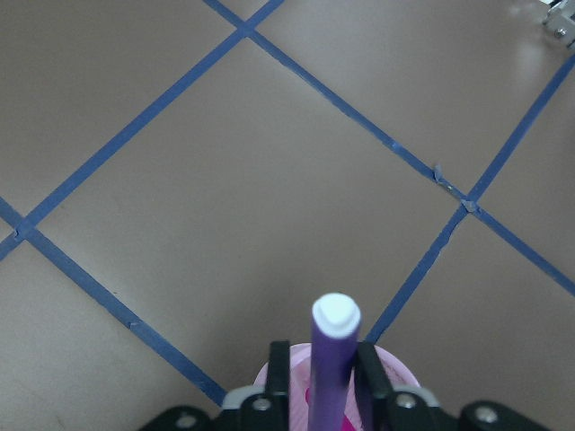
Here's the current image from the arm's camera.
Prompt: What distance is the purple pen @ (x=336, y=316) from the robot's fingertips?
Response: 1.1in

